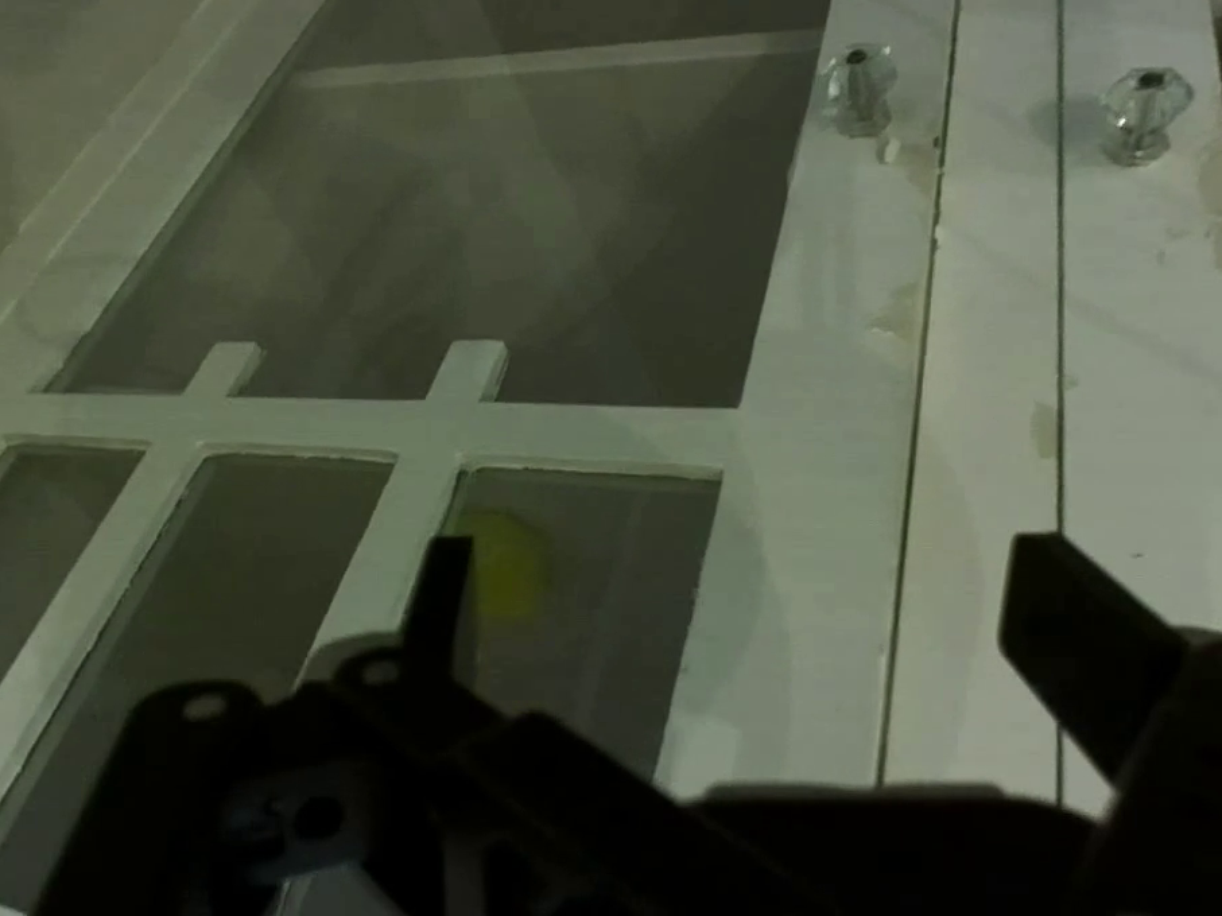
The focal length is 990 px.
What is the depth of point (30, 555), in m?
0.435
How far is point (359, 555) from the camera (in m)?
0.361
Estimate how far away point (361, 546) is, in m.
0.364
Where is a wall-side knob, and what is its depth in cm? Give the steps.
Position in the image: (1151, 96)
Edges: (1104, 95), (1166, 127)
Size in pixels = sqrt((1166 - 1104)^2 + (127 - 95)^2) = 70 px
Physical size: about 2.6 cm
Depth = focal length * physical size / size in pixels = 990 * 2.6 / 70 = 36.8 cm
